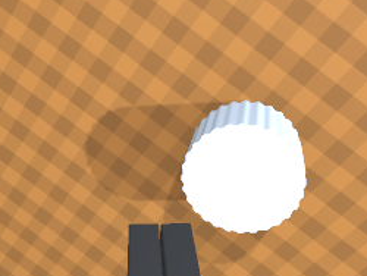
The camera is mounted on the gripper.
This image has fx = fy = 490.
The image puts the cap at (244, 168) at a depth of 16.5 centimetres.
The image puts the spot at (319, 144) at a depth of 18.5 centimetres.
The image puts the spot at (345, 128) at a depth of 18.2 centimetres.
